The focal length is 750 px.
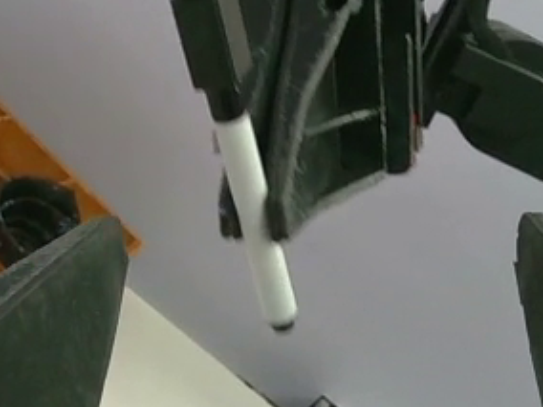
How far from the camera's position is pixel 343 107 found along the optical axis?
258mm

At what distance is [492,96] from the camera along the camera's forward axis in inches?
13.04

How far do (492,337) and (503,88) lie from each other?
500mm

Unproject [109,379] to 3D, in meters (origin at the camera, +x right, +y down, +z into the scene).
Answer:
(-0.125, 0.137, 0.611)

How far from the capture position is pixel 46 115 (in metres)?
0.76

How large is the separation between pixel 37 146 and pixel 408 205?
0.36 meters

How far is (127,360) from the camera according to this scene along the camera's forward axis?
64.3cm

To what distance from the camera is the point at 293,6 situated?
23.4 centimetres

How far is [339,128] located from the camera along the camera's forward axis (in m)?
0.26

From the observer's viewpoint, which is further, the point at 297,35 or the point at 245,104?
the point at 297,35

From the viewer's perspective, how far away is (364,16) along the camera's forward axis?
24.8cm

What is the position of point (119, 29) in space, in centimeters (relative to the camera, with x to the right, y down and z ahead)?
(-14.8, -17.0, 72.9)

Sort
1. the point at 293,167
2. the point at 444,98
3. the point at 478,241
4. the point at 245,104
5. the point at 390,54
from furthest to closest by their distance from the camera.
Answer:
1. the point at 478,241
2. the point at 444,98
3. the point at 390,54
4. the point at 293,167
5. the point at 245,104

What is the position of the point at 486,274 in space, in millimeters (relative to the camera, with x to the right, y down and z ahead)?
(219, 72, 755)

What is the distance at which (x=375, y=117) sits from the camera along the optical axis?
0.26 metres

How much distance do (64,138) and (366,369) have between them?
39.4 cm

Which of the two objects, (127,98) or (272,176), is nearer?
(272,176)

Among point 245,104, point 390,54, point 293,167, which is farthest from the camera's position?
point 390,54

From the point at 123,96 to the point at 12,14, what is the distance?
13.5cm

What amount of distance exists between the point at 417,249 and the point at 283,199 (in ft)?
1.89

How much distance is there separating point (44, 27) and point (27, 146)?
0.410 ft

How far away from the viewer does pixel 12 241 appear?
0.54 meters

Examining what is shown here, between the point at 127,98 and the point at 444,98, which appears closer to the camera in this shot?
the point at 444,98
